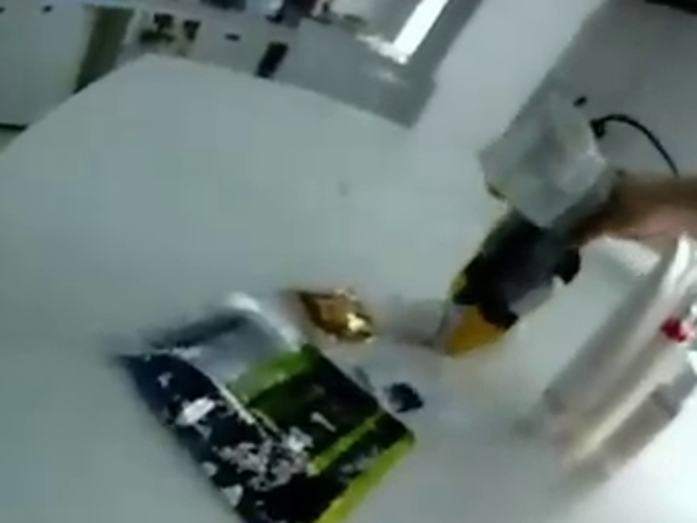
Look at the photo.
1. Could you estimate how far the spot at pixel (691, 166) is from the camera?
1.99 m
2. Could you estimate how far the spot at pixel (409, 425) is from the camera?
0.26 m
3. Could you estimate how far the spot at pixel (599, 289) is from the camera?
0.67 m
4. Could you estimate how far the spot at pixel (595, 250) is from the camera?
0.93 m
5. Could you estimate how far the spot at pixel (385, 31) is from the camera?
4.83 m
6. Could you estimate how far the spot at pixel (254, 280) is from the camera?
0.33 m
